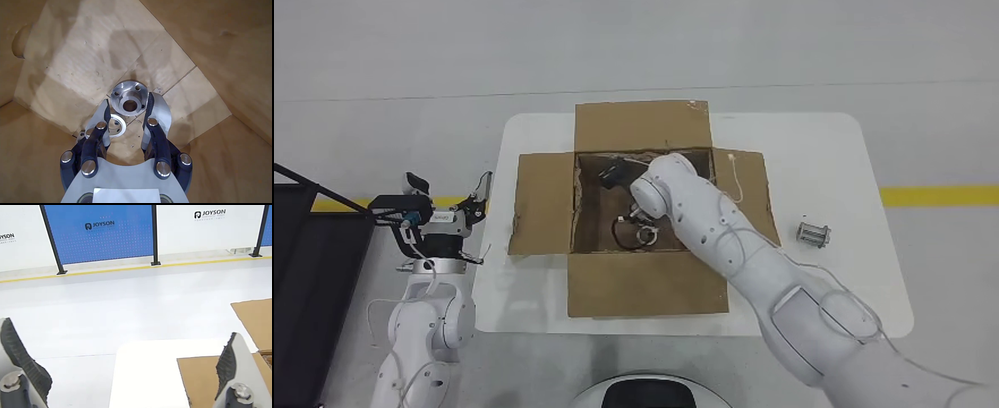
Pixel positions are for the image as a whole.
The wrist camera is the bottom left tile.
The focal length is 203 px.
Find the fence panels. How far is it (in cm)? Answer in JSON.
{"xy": [209, 215], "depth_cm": 256.3}
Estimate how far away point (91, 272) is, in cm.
300.1
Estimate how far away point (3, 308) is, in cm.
231.8
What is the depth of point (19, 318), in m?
2.111
